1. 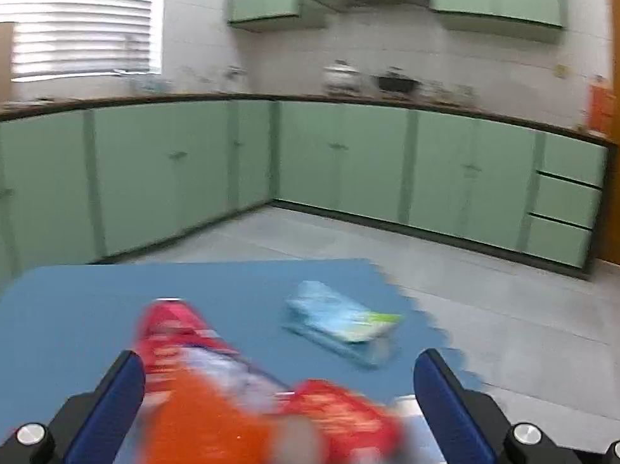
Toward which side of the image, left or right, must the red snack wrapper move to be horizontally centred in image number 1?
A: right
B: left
A
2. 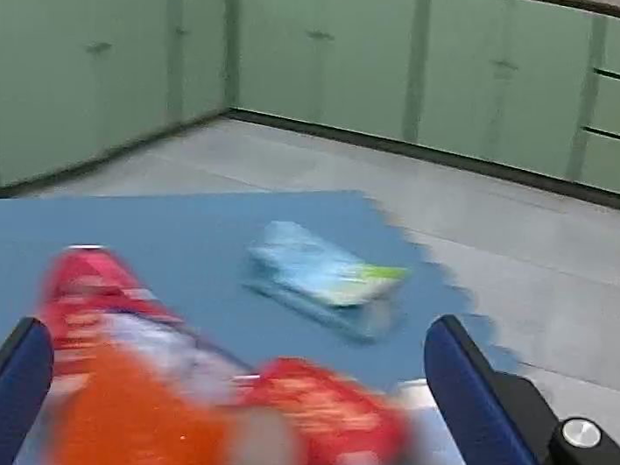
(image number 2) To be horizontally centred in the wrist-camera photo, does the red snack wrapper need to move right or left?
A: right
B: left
A
